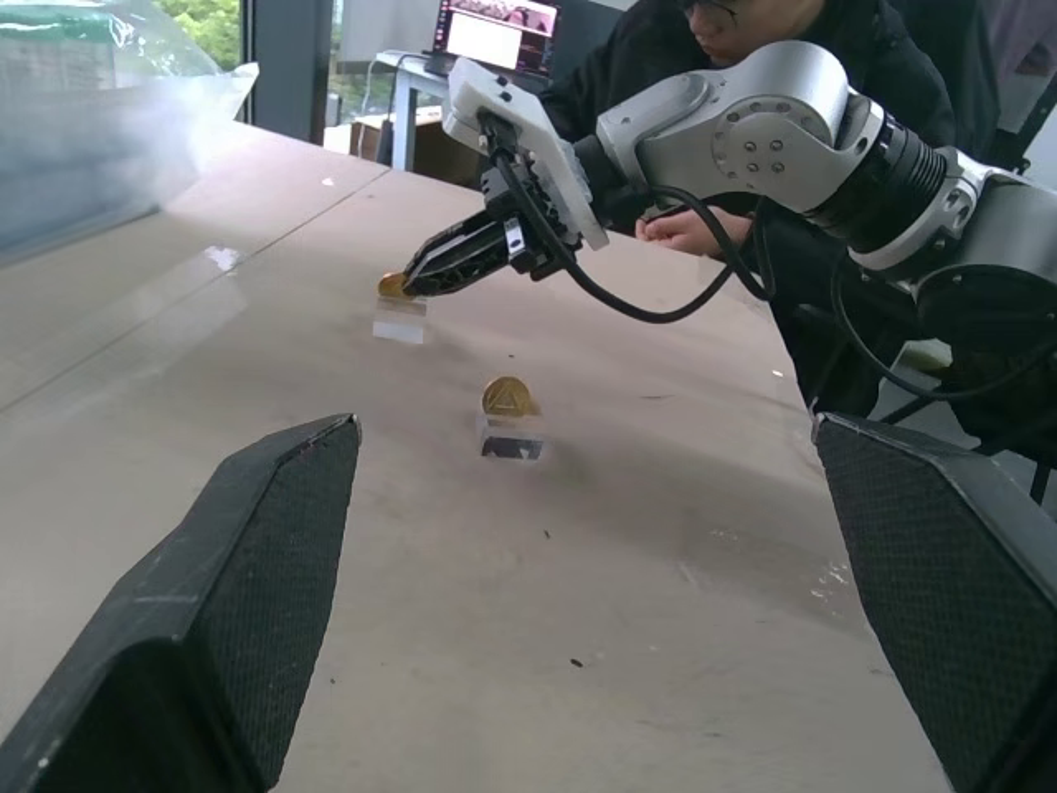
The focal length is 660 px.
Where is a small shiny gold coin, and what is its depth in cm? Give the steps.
Pixel: (507, 397)
Opposite edges: (483, 397), (530, 397)
Size in the image = 530 - 483 = 47 px
Actual size ≈ 2.3 cm
Distance = focal length * actual size / size in the image = 660 * 2.3 / 47 = 32.3 cm
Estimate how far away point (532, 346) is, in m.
0.406
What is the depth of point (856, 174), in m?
0.288
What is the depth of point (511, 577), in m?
0.249
